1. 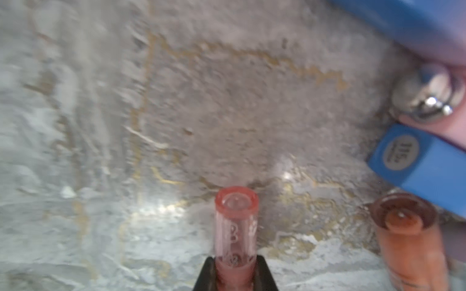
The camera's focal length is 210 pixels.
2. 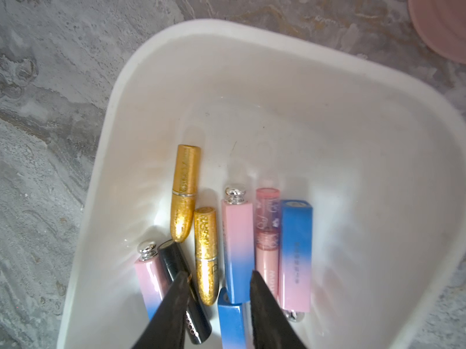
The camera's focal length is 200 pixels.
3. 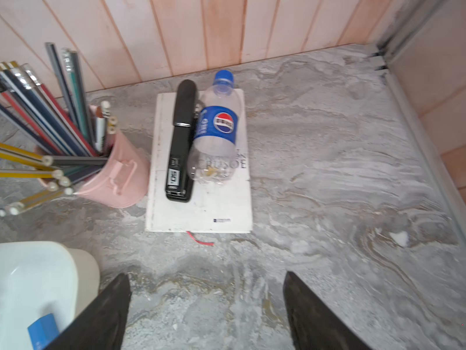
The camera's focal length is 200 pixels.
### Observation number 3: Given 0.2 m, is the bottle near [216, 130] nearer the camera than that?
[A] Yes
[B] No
B

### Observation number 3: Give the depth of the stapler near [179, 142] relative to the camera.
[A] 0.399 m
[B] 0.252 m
B

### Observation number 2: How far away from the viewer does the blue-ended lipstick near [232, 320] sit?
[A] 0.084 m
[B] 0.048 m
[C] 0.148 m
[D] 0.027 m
C

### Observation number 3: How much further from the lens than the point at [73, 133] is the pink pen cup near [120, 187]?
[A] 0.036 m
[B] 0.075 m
A

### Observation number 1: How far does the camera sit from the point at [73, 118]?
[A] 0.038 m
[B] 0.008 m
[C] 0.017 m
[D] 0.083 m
D

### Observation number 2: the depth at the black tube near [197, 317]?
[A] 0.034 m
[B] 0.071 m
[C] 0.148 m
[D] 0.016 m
C

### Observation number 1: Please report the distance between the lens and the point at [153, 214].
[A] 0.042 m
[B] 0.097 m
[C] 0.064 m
B

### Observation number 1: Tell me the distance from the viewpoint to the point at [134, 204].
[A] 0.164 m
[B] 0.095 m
B

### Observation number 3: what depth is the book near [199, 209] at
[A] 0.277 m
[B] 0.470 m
A

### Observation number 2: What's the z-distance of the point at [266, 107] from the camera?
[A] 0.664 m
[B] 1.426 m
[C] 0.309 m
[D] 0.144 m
D

